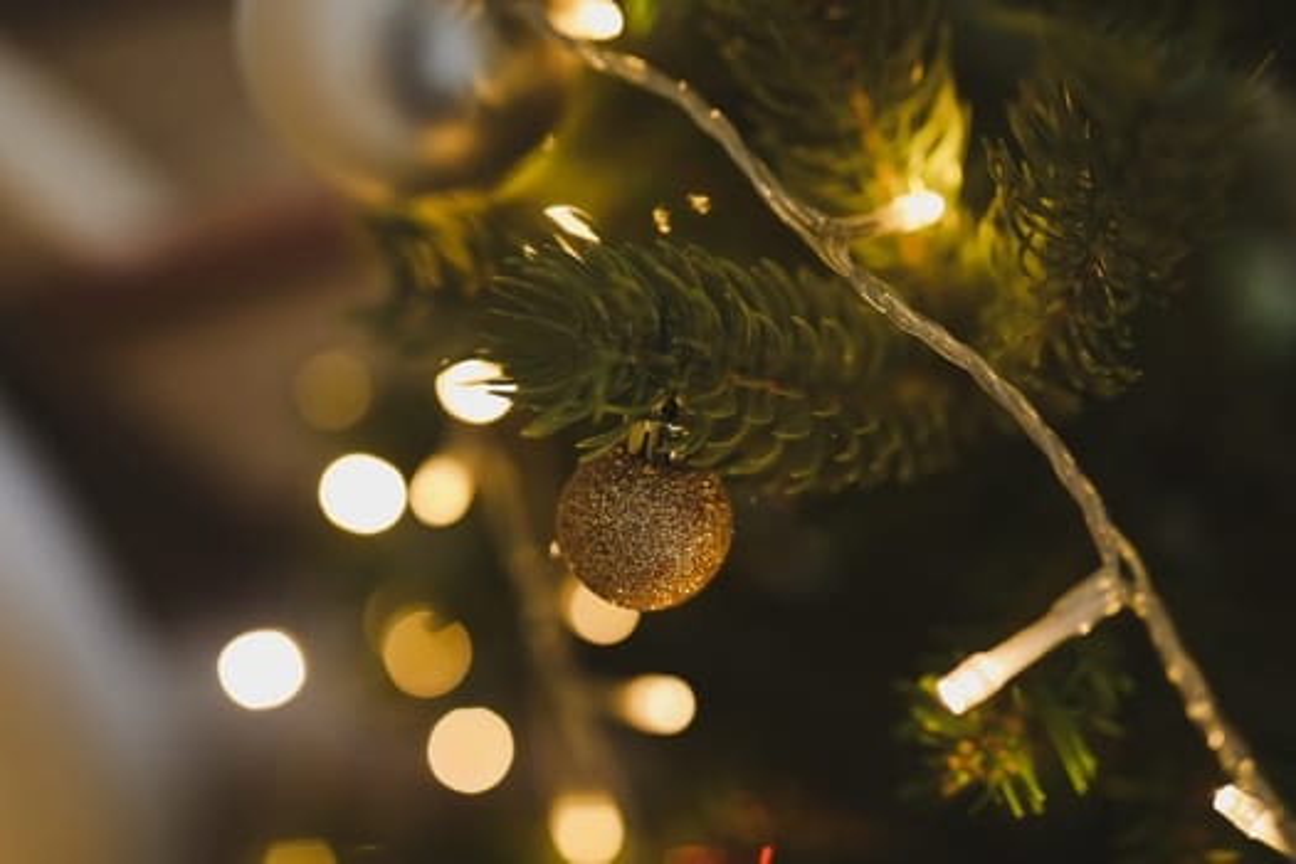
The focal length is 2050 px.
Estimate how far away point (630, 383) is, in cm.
32.7
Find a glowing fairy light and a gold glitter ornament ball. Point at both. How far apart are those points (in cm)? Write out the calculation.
Glowing fairy light: at (1030, 643), depth ~ 33.7 cm
Gold glitter ornament ball: at (643, 529), depth ~ 33.6 cm
Difference in the image plane ~ 6.7 cm
Depth difference = 33.7 - 33.6 = 0.1 cm
Distance = sqrt(difference in the image plane**2 + depth difference**2) = sqrt(6.7**2 + 0.1**2) = 6.7 cm
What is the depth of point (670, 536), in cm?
33.7
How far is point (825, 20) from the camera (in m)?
0.38
